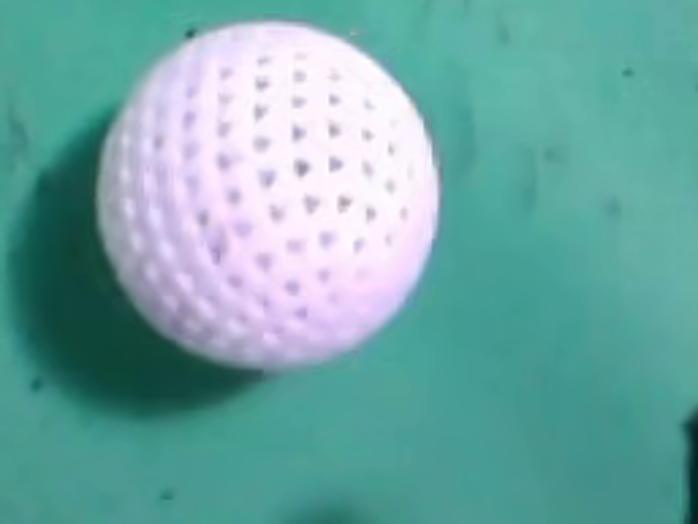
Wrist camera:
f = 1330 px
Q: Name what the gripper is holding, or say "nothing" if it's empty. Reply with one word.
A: Nothing
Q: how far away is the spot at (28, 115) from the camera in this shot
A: approx. 17.5 centimeters
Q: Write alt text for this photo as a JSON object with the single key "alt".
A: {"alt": "A pale ball covered in small holes, resting on a green surface and casting a dark shadow"}
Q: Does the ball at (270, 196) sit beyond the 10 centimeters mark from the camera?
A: yes
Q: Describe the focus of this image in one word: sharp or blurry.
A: Blurry
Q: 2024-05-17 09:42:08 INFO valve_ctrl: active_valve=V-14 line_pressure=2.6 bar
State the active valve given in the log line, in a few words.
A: Valve V-14
